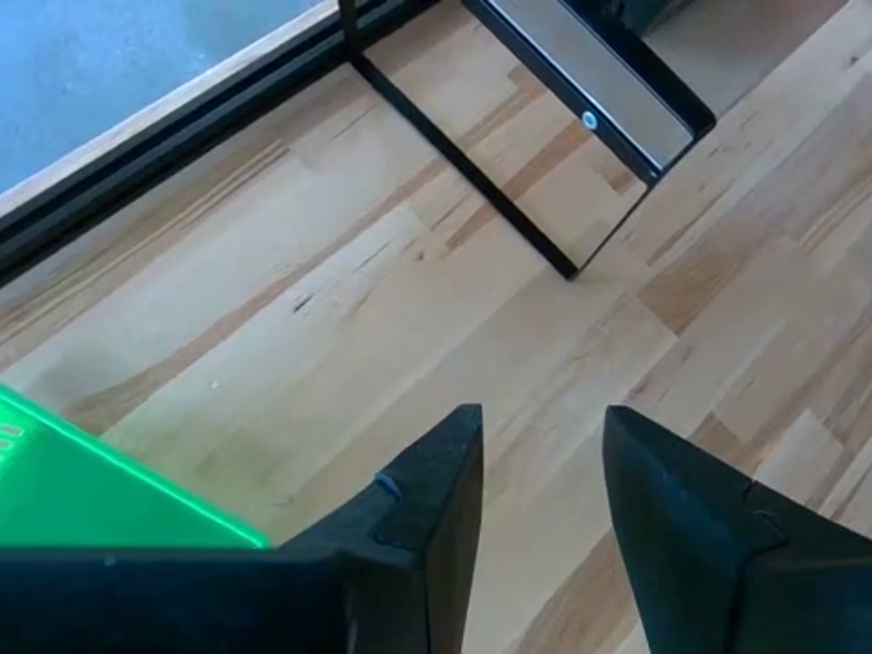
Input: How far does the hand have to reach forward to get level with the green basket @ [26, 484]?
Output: 0.145 metres
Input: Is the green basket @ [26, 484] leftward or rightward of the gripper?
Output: left
